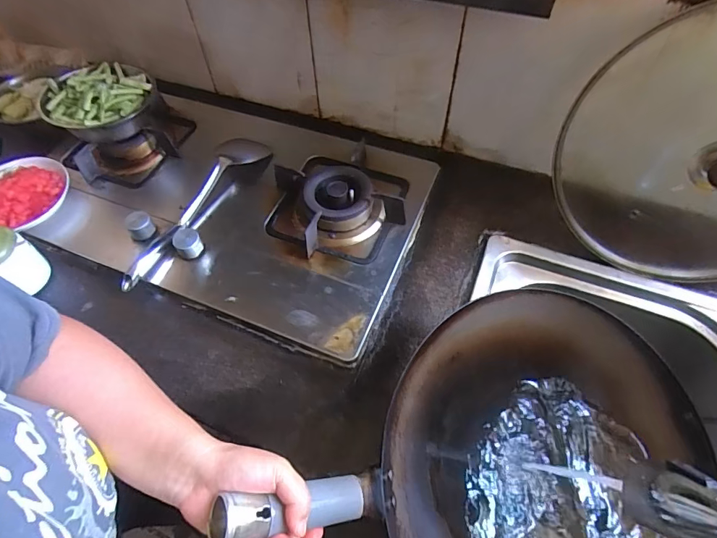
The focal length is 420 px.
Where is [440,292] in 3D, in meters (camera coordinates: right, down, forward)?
(0.121, 0.035, 0.625)

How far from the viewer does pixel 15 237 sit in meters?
0.602

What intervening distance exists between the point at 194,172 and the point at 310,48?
317 mm

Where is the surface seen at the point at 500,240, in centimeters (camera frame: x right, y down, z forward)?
(22.3, -4.5, 67.0)

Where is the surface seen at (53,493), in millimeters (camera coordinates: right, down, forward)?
(-194, 143, 262)

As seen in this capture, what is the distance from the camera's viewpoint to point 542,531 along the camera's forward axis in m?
0.495

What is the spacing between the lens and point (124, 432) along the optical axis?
32.4 cm

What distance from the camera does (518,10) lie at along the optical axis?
50.5cm

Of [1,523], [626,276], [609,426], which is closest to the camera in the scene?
[1,523]

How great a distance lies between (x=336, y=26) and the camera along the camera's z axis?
67.9cm

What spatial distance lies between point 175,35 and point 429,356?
0.720 m

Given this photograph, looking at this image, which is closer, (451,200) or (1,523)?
(1,523)

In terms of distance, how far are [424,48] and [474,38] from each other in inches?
3.76

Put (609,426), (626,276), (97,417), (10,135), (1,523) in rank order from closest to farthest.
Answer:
(1,523), (97,417), (609,426), (626,276), (10,135)

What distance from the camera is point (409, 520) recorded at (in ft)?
1.430

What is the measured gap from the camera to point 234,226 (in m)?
0.692

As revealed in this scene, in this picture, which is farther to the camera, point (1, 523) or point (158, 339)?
point (158, 339)

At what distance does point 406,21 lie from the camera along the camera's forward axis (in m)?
0.600

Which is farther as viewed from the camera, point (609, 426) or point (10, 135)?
point (10, 135)

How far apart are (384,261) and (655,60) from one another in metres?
0.442

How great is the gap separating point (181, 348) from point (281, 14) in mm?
539

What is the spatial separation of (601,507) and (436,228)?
17.00 inches

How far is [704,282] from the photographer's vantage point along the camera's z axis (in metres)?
0.617
